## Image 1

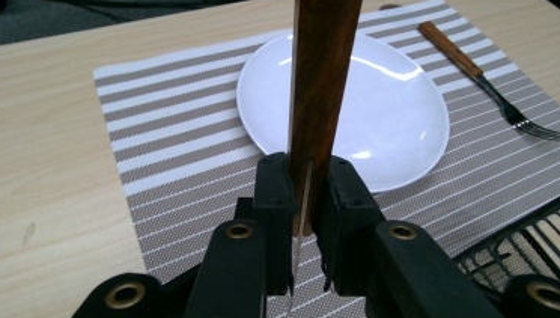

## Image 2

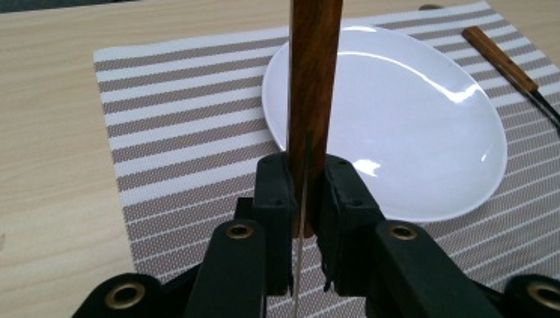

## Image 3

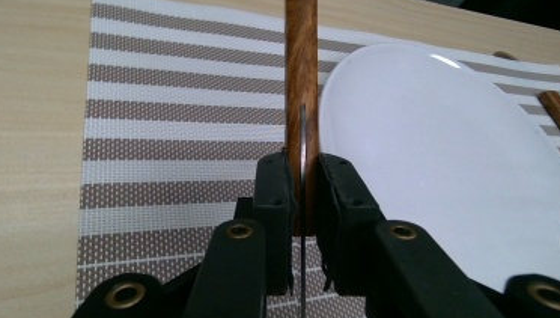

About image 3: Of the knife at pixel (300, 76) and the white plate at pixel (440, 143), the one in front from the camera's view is the knife.
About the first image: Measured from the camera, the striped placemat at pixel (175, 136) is 28.8 cm away.
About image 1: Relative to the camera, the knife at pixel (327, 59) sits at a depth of 6.9 cm.
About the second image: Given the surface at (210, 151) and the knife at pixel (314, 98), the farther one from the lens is the surface at (210, 151).
